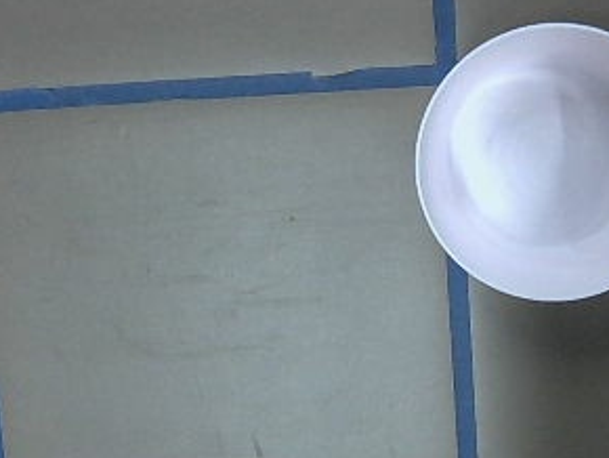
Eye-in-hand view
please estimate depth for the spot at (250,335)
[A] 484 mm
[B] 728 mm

A

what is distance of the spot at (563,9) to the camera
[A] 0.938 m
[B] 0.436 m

B

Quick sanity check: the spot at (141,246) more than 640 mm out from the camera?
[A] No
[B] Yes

A

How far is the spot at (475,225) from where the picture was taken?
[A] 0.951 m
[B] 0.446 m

B

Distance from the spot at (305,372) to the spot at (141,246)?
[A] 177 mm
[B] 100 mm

B

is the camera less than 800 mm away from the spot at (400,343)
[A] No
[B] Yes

B

